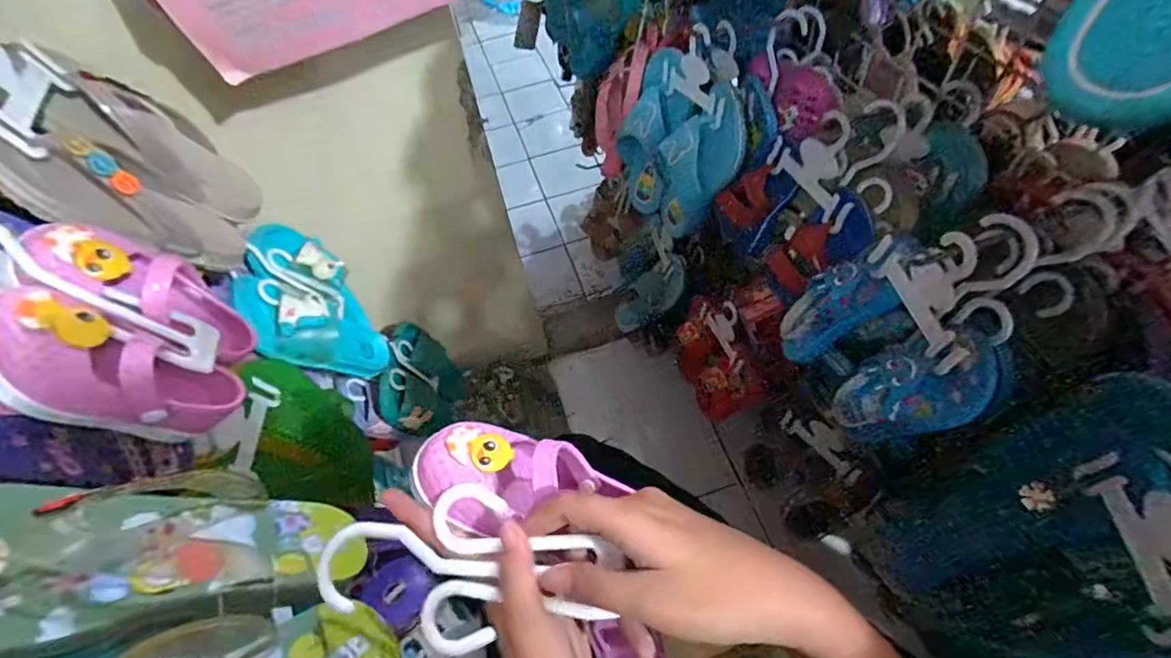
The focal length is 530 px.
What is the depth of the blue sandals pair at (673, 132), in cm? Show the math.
Edges: (674, 50), (674, 238)
Real size ≈ 23.2 cm
Size in the image = 238 - 50 = 188 px
Distance from the camera = focal length × real size / size in the image = 530 × 23.2 / 188 = 65.4 cm
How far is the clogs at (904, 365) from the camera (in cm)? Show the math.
Edges: (780, 331), (1014, 331)
Real size ≈ 19.6 cm
Size in the image = 1014 - 780 = 234 px
Distance from the camera = focal length × real size / size in the image = 530 × 19.6 / 234 = 44.4 cm
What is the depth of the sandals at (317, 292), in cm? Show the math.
Edges: (266, 223), (357, 377)
Real size ≈ 23.0 cm
Size in the image = √((357 - 266)² + (377 - 223)²) = 179 px
Distance from the camera = focal length × real size / size in the image = 530 × 23.0 / 179 = 68.1 cm
